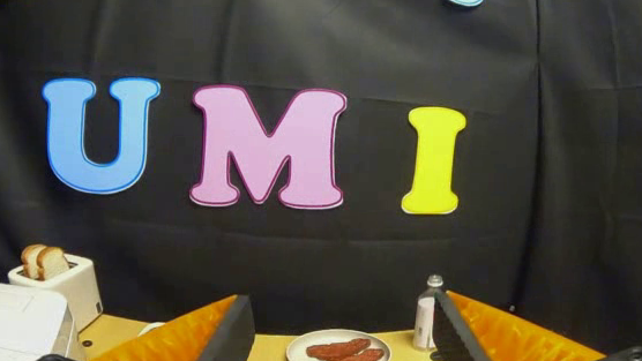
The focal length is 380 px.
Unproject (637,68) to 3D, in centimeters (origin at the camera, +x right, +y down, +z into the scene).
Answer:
(83.9, -30.3, 66.3)

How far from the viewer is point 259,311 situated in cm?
88.3

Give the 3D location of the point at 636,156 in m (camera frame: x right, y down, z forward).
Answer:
(0.798, -0.037, 0.684)

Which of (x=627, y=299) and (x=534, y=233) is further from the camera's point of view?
(x=534, y=233)

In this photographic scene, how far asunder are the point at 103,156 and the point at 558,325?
1.343 metres

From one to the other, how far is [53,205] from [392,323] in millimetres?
961

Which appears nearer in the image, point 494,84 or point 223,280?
point 223,280

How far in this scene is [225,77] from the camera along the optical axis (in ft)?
2.716

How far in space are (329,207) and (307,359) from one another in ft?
1.350

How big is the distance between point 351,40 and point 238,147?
16.65 inches

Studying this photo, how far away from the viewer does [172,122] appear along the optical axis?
811 millimetres

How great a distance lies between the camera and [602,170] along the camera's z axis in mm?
793

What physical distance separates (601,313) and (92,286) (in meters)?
1.271

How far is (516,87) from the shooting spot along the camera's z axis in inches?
39.29

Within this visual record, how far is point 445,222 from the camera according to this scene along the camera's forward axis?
38.08 inches

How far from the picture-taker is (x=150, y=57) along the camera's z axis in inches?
30.88

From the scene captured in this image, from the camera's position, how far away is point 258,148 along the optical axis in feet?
2.781

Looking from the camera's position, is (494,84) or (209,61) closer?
(209,61)

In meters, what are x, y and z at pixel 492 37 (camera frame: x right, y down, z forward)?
(0.537, -0.496, 0.984)

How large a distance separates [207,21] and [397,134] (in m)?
0.587

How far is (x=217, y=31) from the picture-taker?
0.820m
